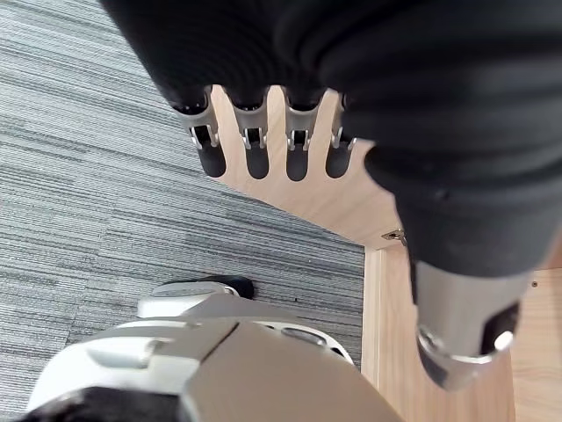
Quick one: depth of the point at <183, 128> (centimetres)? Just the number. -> 66.3
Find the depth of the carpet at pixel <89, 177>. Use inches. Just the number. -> 22.5
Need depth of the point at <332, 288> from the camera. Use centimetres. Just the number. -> 65.0
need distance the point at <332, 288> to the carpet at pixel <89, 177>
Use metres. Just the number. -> 0.602
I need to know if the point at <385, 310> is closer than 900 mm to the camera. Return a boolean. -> True
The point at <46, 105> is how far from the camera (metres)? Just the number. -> 0.589
